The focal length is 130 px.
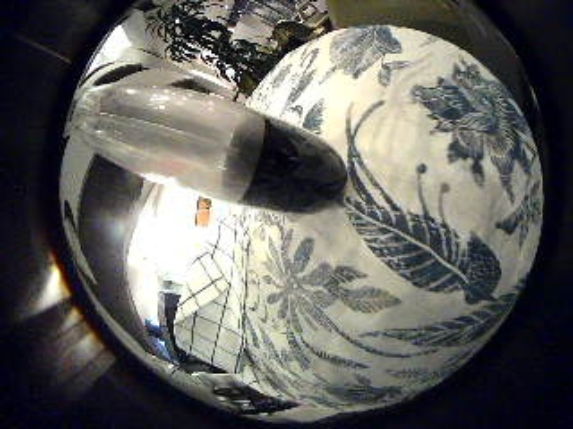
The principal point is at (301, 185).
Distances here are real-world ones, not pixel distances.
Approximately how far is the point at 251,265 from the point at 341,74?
0.801ft

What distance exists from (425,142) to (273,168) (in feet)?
0.24

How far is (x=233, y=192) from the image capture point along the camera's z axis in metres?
0.04

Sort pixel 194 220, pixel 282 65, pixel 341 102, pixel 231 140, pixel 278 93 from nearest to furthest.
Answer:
1. pixel 231 140
2. pixel 341 102
3. pixel 278 93
4. pixel 282 65
5. pixel 194 220

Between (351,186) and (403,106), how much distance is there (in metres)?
0.06

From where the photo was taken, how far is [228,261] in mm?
216

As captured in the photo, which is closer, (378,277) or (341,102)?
(378,277)

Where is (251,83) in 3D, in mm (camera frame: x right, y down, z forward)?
(-665, -1193, 1386)

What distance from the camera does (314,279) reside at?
0.08 metres

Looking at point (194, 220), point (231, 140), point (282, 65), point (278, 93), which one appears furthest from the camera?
point (194, 220)

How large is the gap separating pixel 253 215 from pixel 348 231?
0.14 metres

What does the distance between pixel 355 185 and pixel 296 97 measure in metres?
0.14

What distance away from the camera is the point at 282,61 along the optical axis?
26.0cm

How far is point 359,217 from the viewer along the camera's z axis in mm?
71

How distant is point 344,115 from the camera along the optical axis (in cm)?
9.3

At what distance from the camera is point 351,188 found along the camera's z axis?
7.8 cm

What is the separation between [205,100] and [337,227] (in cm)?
9.0

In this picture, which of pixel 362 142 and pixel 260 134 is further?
pixel 362 142

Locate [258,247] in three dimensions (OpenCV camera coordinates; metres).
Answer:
(-0.056, 0.083, 0.147)

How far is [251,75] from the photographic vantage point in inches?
50.40

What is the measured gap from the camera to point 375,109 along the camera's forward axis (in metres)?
0.07

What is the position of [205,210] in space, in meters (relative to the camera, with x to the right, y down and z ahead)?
(-3.164, 0.982, 3.596)
